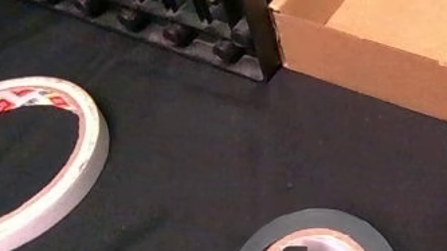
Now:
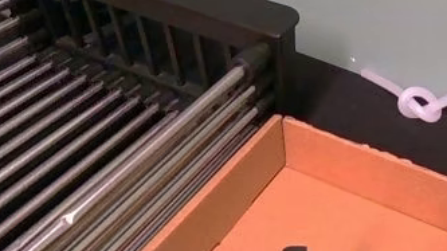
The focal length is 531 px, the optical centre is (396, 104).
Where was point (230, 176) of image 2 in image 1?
out of view
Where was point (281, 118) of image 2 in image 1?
out of view
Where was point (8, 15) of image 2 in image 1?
out of view
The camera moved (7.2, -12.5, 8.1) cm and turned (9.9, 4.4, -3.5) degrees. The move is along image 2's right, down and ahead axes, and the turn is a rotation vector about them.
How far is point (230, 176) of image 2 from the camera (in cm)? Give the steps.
Match in image 1: out of view, so can't triangulate
Estimated depth ≈ 27.5 cm
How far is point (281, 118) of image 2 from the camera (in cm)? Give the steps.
Match in image 1: out of view, so can't triangulate
Estimated depth ≈ 30.9 cm
